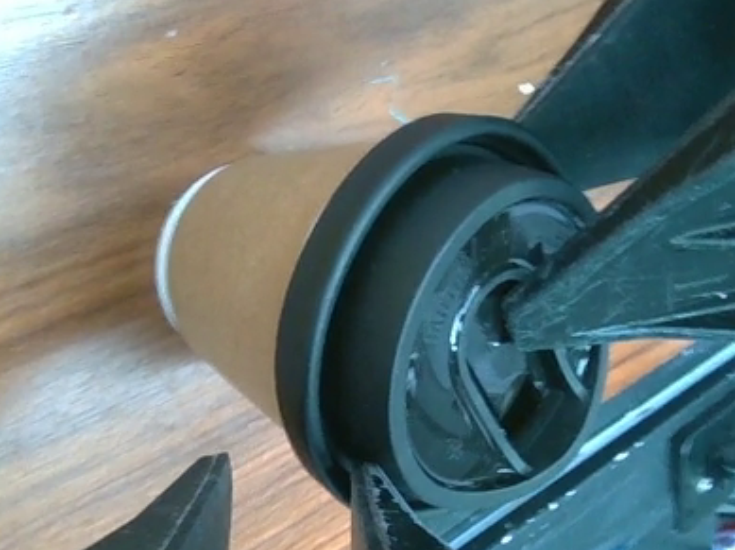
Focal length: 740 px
Q1. Give me the range from the camera to the spot at (339, 273).
A1. 13.1 centimeters

Q2. depth from camera for the spot at (240, 27)
A2. 21.7 centimeters

Q3. i need the depth for the spot at (310, 127)
A3. 23.8 centimeters

Q4. Depth estimate for the spot at (184, 499), please.
A4. 11.1 centimeters

Q5. Measure the spot at (339, 273) to the spot at (240, 27), straight line.
A5. 11.5 centimeters

Q6. Looking at this photo, what's the depth of the spot at (242, 259)?
A6. 16.1 centimeters

Q7. The spot at (431, 411) or the spot at (671, 369): which one is nearer the camera?
A7. the spot at (431, 411)

